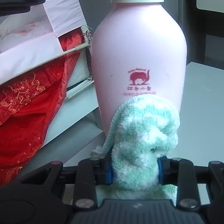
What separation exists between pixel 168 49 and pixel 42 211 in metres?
0.110

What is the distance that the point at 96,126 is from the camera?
40.57 inches

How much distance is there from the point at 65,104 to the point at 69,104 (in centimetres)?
2.8

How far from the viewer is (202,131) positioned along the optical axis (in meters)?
0.222

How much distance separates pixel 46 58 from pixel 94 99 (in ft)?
1.162

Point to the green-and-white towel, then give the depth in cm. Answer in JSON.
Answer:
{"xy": [143, 140], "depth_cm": 9.9}

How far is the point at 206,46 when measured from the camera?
1.458 m

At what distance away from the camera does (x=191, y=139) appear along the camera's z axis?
213 mm

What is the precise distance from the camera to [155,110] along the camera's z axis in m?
0.108

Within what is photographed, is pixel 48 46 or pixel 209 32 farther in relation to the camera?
pixel 209 32

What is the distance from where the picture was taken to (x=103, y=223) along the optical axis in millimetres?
49

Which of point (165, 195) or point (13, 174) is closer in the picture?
point (165, 195)

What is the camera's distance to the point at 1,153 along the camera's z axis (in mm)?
553

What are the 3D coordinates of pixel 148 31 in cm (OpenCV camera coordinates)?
(2.1, -5.0, 9.9)

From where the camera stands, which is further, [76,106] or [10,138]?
[76,106]

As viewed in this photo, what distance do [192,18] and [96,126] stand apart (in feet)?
3.383

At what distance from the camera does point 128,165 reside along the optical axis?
0.332ft

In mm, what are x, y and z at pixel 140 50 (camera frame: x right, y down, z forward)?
(17, -38, 105)
